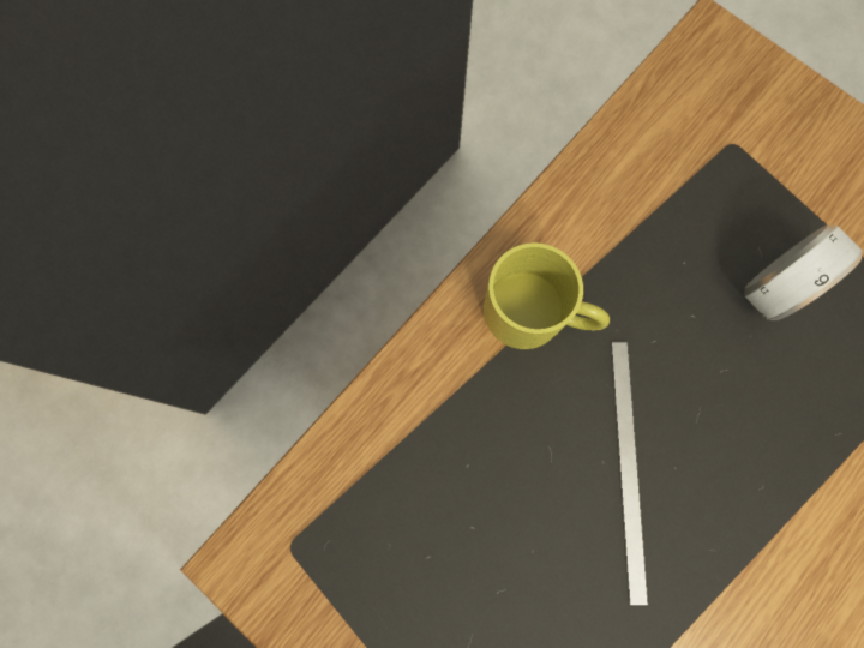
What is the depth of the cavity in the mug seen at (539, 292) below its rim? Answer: 2.4in
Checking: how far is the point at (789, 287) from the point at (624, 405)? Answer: 6.1in
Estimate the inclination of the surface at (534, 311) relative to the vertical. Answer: 90°
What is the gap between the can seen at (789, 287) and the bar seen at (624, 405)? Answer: 4.0in
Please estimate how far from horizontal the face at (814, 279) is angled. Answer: 29°
